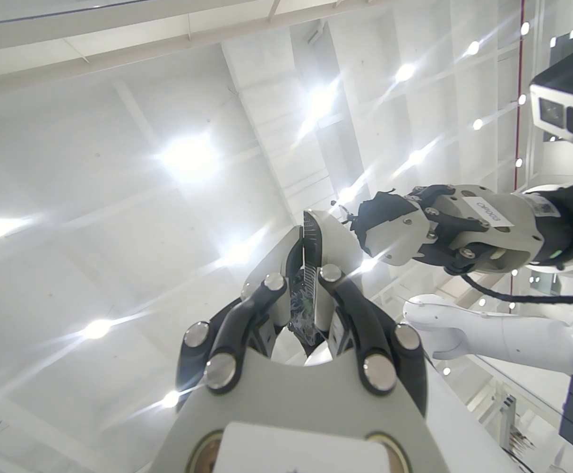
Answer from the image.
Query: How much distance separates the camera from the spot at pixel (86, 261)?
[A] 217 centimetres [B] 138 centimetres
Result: [A] 217 centimetres
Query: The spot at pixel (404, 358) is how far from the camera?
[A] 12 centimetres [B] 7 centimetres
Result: [B] 7 centimetres
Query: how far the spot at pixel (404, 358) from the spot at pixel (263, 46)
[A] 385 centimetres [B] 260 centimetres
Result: [B] 260 centimetres
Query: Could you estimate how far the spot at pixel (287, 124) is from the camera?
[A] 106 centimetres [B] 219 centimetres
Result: [B] 219 centimetres
